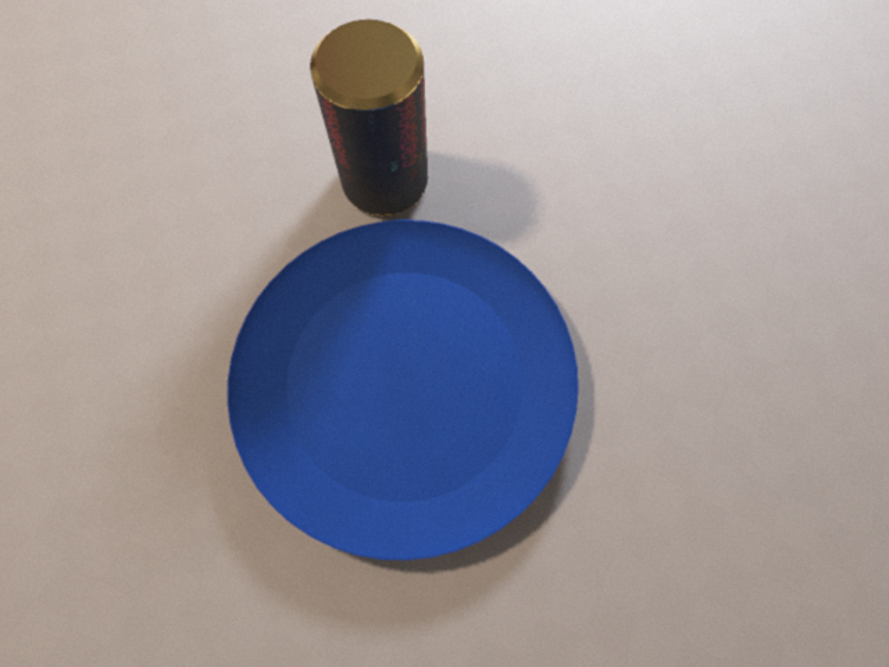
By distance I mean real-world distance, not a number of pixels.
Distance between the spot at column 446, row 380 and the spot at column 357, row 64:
7.9 in
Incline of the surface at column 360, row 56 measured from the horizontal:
0°
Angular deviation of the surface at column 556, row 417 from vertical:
64°
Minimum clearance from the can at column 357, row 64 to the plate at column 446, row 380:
0.6 in
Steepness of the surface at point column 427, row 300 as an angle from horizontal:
0°
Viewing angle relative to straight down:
20°
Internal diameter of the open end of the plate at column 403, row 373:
8.8 in
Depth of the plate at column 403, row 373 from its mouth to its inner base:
0.6 in
